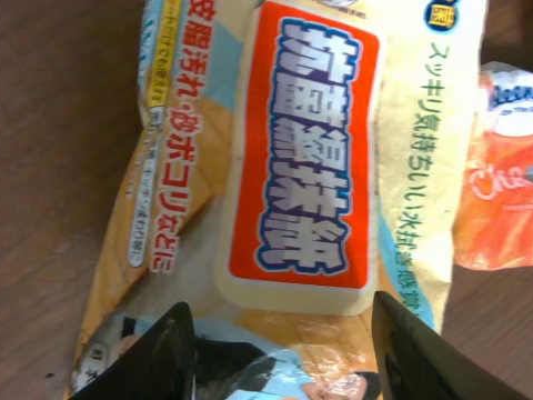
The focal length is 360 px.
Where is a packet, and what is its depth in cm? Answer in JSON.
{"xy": [522, 227], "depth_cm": 13.2}
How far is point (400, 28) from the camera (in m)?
0.116
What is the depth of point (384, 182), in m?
0.115
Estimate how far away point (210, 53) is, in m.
0.103
